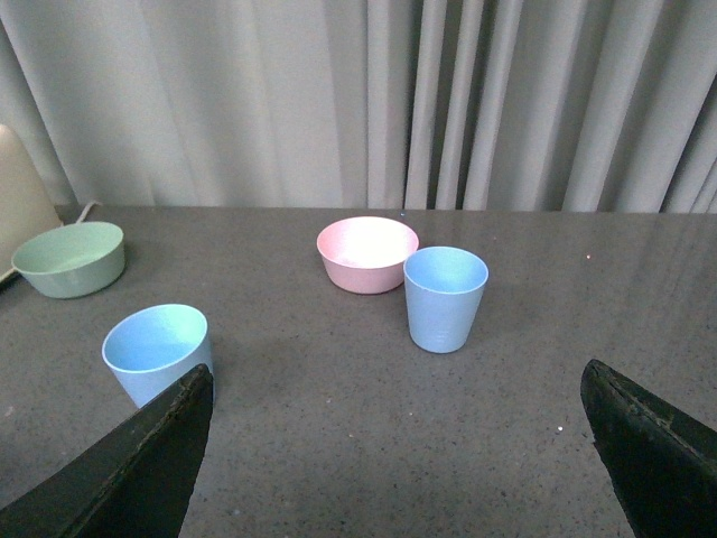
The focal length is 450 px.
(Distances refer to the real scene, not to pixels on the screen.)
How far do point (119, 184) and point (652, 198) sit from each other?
85.4 centimetres

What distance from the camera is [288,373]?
1.376 ft

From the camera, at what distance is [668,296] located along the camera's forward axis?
0.515 metres

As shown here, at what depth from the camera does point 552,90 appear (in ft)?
1.974

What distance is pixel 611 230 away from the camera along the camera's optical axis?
0.662 m

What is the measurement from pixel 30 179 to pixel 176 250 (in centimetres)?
21.0

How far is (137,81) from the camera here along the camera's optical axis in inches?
25.01

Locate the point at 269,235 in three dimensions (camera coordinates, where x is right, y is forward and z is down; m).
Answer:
(-0.132, 0.659, -0.057)

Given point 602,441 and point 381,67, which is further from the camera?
point 381,67

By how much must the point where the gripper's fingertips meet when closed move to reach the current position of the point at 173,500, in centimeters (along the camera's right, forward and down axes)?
(-4.2, -1.9, 1.9)

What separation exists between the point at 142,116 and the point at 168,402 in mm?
703

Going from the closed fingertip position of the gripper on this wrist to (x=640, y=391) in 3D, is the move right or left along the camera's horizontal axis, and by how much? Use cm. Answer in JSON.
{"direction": "right", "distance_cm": 4.7}

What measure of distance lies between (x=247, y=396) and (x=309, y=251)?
26.3 cm

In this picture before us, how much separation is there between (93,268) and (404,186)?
0.451m

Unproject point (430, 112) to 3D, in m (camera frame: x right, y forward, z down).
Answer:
(0.099, 0.617, -0.224)

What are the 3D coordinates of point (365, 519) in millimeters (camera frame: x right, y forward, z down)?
(5, 302, 167)

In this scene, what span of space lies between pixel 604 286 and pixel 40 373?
616 millimetres

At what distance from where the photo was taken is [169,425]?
0.078 m

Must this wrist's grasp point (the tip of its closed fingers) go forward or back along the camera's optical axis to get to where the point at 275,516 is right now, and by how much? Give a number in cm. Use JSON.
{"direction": "forward", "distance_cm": 20.4}

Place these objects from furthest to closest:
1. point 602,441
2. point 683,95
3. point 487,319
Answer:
point 683,95 → point 487,319 → point 602,441

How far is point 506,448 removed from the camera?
0.347 metres

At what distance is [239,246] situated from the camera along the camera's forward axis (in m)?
0.632

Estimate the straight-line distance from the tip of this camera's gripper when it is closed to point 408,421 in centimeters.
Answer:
29.0

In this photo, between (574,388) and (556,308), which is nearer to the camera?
(574,388)

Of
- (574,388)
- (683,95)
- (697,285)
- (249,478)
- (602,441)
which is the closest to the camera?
(602,441)

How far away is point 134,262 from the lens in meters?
0.595
